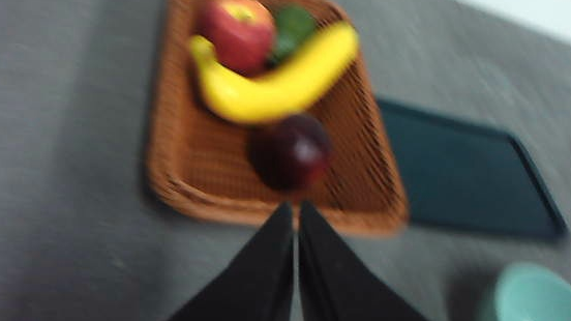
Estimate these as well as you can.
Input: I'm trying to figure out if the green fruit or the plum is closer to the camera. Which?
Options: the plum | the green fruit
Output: the plum
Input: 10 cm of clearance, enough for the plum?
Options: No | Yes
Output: Yes
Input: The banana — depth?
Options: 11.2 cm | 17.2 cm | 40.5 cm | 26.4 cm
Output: 40.5 cm
